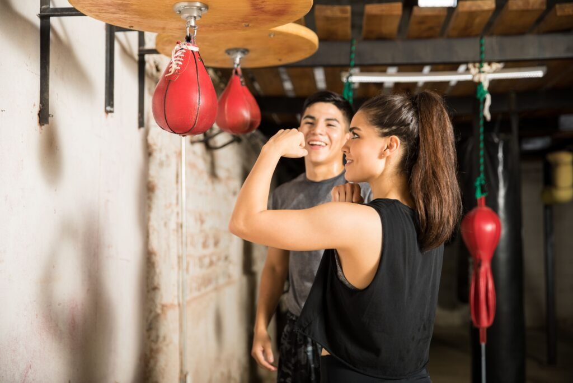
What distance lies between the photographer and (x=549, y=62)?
12.3ft

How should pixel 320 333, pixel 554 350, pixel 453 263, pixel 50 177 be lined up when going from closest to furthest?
pixel 320 333 → pixel 50 177 → pixel 554 350 → pixel 453 263

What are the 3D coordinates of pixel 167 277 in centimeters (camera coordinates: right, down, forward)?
(-56, 40, 245)

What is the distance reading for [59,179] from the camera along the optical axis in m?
1.63

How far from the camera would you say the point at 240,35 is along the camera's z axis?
1706 mm

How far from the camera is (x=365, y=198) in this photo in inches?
78.5

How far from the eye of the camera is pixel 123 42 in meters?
2.19

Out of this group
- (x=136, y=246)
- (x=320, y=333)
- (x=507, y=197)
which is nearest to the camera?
(x=320, y=333)

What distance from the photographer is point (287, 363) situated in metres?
2.06

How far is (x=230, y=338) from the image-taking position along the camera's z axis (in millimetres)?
4035

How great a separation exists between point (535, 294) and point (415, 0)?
665cm

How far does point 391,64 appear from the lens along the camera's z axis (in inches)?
122

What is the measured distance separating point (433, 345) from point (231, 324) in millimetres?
3989

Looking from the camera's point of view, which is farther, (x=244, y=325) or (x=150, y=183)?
(x=244, y=325)

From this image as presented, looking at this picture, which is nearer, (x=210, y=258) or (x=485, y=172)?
(x=210, y=258)

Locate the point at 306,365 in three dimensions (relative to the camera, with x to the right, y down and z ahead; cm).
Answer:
(8, 67, 201)

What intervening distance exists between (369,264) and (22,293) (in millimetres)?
937

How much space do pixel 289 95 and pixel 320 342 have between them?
368 centimetres

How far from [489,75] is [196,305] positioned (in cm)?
223

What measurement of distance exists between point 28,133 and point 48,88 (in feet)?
0.53

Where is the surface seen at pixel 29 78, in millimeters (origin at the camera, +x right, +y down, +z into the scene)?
(-721, -316, 1471)

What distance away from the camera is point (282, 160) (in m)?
6.68

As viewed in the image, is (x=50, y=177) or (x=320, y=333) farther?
(x=50, y=177)
